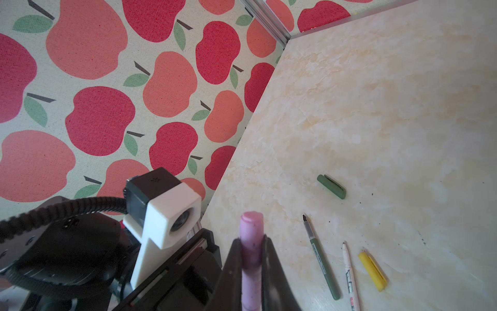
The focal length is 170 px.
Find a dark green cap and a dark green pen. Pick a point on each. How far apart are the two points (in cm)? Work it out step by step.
Dark green cap: pixel (331, 186), depth ~ 31.1 cm
Dark green pen: pixel (321, 258), depth ~ 28.4 cm
Gap in the image plane ~ 10.9 cm
Depth gap = 31.1 - 28.4 = 2.7 cm
Total distance = sqrt(gap in the image plane**2 + depth gap**2) = sqrt(10.9**2 + 2.7**2) = 11.2 cm
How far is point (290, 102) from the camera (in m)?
0.50
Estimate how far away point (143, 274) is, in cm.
13.8
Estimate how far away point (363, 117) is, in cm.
32.3
